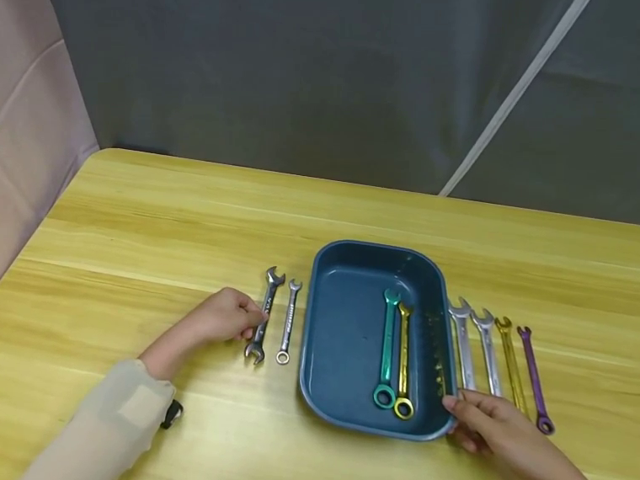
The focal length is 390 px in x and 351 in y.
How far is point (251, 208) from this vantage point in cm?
61.5

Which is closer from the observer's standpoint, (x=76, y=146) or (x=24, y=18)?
(x=24, y=18)

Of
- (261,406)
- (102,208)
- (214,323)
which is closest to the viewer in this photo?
(214,323)

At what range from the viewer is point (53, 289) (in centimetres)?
48.6

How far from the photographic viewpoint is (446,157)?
2.029 ft

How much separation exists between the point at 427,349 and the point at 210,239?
13.11 inches

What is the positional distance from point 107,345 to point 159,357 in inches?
5.59

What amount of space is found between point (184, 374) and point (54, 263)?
25.7cm

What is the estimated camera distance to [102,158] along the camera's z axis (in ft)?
2.054

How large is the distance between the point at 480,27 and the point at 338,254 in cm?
33.8

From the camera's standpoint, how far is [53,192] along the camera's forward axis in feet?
1.985

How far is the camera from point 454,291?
23.05 inches

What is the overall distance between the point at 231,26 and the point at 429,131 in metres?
0.312

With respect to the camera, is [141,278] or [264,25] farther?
[141,278]

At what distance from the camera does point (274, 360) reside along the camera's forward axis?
0.488 meters

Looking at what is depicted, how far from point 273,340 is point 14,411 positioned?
0.303m

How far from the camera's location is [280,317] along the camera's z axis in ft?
1.701

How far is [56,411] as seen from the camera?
1.361 ft

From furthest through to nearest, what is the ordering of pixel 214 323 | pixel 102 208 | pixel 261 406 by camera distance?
pixel 102 208, pixel 261 406, pixel 214 323

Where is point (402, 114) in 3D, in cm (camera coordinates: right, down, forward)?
(11.3, -19.5, 55.8)

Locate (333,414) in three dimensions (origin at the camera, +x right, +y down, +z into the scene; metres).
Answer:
(0.013, 0.216, 0.461)

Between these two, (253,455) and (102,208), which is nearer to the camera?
(253,455)

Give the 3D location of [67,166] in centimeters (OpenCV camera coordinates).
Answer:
(-45.1, -14.6, 64.2)
